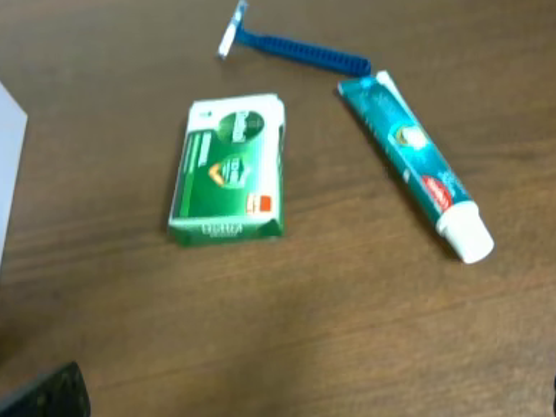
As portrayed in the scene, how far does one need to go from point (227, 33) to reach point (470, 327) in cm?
25.9

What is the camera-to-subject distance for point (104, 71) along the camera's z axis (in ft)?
1.207

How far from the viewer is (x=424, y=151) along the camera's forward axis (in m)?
0.250

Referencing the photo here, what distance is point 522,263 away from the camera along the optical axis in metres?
0.224

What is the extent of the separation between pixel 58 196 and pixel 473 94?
0.890ft

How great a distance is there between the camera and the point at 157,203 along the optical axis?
28.3cm

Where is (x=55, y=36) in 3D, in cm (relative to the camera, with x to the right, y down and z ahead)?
(-18.7, -14.5, 40.6)

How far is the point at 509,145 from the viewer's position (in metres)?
0.267

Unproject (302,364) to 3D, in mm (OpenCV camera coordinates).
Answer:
(12, 72, 213)

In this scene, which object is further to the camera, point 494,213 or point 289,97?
point 289,97

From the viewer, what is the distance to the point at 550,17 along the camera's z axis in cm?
32.8

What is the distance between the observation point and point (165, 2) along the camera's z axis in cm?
41.3

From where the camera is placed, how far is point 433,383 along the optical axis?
199 mm

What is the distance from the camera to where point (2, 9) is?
0.445 metres

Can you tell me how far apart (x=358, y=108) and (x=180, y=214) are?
0.426 feet

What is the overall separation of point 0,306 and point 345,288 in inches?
7.25

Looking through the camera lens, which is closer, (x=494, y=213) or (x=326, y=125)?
(x=494, y=213)

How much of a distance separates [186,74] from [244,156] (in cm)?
12.9

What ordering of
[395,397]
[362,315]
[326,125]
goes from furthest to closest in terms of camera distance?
[326,125], [362,315], [395,397]

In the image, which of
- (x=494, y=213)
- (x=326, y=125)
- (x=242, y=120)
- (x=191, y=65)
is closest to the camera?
(x=494, y=213)

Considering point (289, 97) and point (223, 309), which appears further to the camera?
point (289, 97)

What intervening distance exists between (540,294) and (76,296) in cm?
23.6

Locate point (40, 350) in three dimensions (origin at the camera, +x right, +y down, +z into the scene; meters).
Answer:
(-0.118, 0.071, 0.239)
